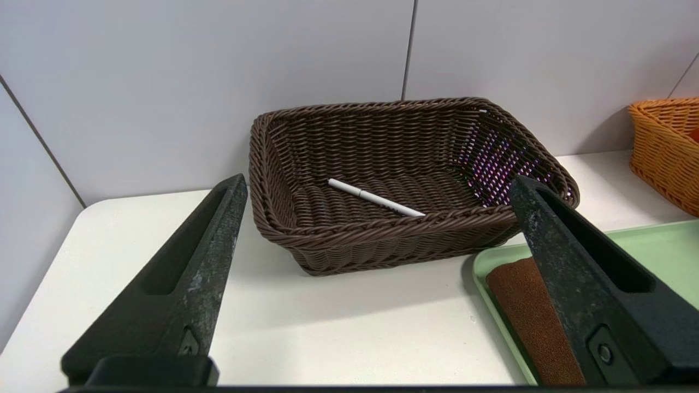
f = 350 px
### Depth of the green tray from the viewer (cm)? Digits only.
39.0

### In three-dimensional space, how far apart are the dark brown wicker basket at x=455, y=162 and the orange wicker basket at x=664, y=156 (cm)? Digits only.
27.0

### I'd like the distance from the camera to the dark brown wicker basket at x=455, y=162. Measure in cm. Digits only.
48.2

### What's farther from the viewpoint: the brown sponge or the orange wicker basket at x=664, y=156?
orange wicker basket

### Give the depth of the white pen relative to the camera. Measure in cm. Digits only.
41.2

